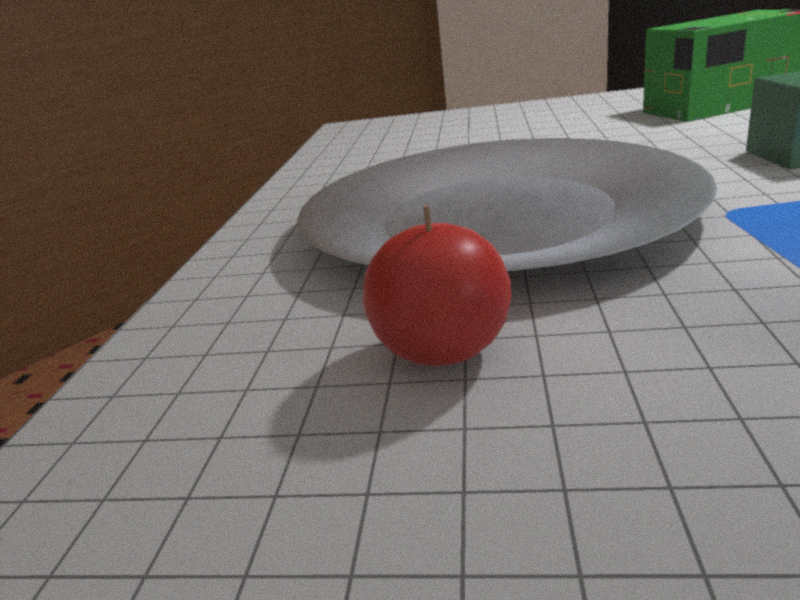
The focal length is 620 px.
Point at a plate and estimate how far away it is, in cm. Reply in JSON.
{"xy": [516, 199], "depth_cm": 42.8}
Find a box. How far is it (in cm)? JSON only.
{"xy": [717, 62], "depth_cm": 55.7}
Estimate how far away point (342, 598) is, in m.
0.17
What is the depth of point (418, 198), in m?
0.46
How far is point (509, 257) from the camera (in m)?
0.33
